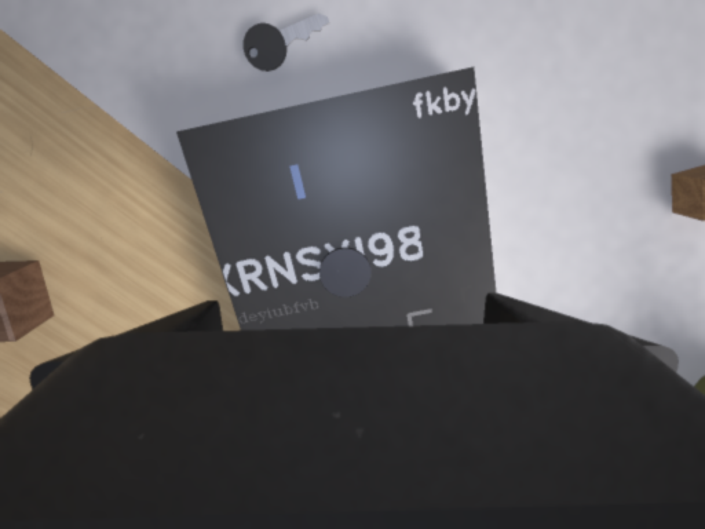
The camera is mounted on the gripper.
Please determine how far apart the point at (477, 263) and the key at (277, 40) are. Answer: approx. 13.1 cm
What's the depth to the book at (354, 194)? Answer: approx. 18.1 cm
Depth estimate for the point at (282, 232), please. Answer: approx. 18.5 cm
how far apart the book at (354, 194) and the coin at (344, 272) Answer: approx. 3.5 cm
distance camera the point at (477, 263) Answer: approx. 19.2 cm
How far away does the key at (277, 40) sit from the point where this was shot? Answer: approx. 17.8 cm
Does the coin at (344, 272) fall at a range of less than 8 cm from the camera? (Y/N) Answer: N
